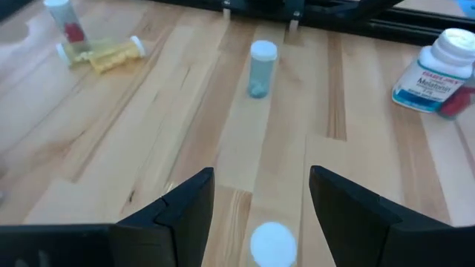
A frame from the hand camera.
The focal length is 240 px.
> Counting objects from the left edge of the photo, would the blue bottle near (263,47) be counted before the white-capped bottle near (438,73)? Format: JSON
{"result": "yes"}
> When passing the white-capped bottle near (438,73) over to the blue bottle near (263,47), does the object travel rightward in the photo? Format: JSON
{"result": "no"}
